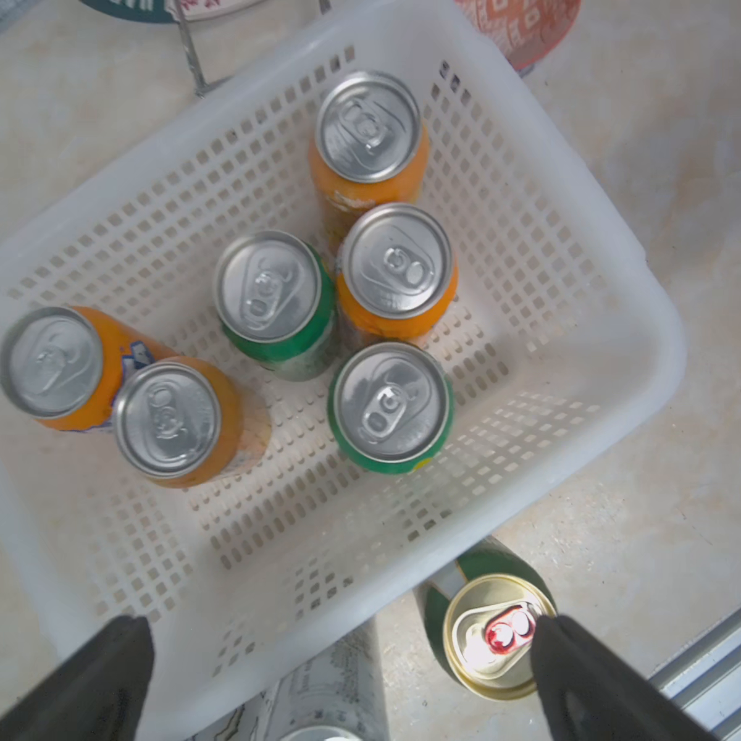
### Starting from the middle of the photo, should the arm slide right or left to avoid the white basket at (259, 562)?
1. right
2. left
1

### If each half of the frame held a separate inventory, which half's inventory, left or right, would be missing the white basket at (259, 562)?
1. right
2. left
1

